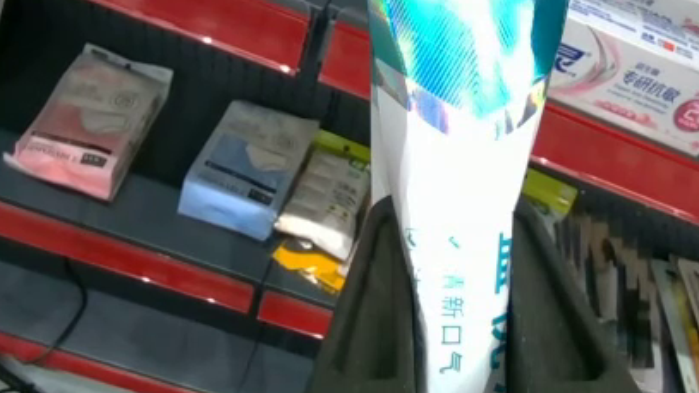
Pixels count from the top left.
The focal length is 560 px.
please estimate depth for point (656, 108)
About 33.8 centimeters.

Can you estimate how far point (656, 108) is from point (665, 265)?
About 56.0 centimeters, straight-line.

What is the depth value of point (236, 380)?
100.5 centimeters from the camera.

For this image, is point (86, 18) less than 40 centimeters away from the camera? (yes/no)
No.

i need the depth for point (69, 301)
Around 101.7 centimeters.

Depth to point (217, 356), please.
Roughly 101.8 centimeters from the viewpoint.

